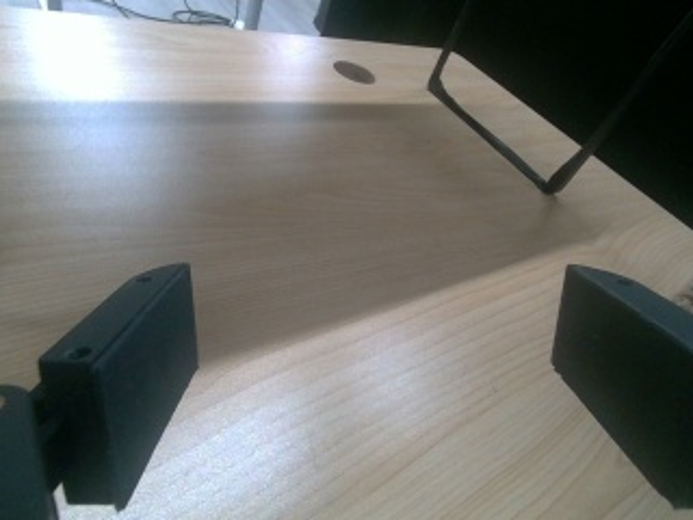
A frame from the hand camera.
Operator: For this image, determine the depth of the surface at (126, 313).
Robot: 75mm.
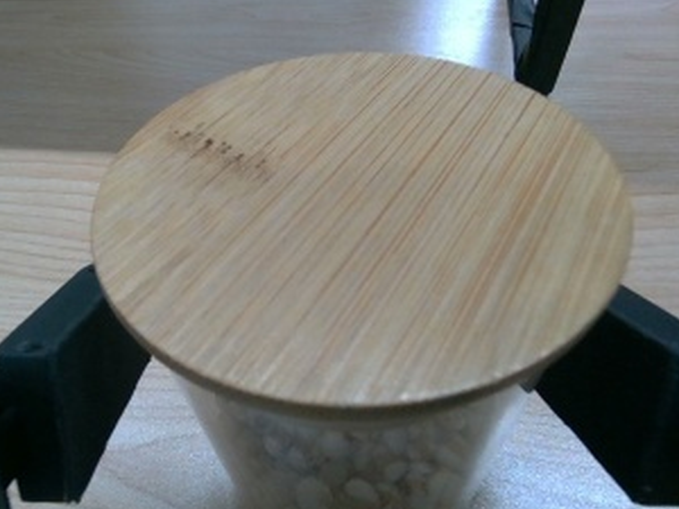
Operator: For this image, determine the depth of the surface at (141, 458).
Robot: 119mm.
